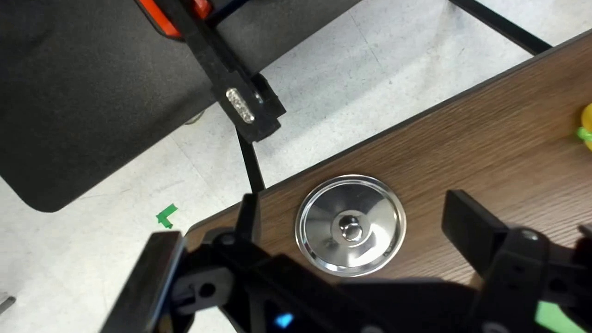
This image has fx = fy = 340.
- Jaw opening for the round silver lid @ (x=350, y=220), in inches? A rough figure will do.
- Approx. 4 inches.
- What's the z-distance of the round silver lid @ (x=350, y=220) from the camera, in inches? A rough figure will do.
- Approx. 12 inches.
